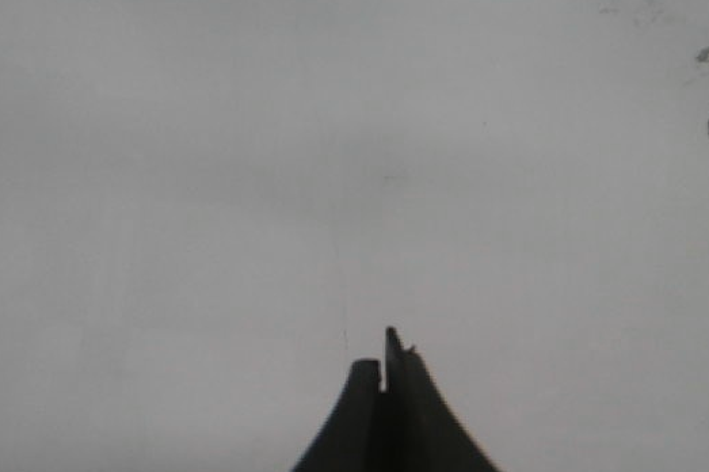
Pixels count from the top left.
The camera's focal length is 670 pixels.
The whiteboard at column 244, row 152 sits 23.6 cm from the gripper's fingertips.
